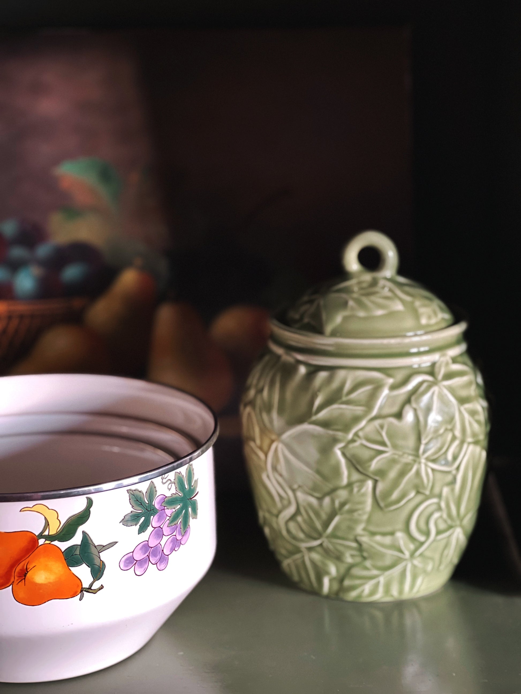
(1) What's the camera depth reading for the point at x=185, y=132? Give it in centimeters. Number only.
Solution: 89.9
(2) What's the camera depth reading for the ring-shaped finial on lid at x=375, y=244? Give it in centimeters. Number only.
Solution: 79.2
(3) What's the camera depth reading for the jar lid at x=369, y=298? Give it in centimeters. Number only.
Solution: 77.2
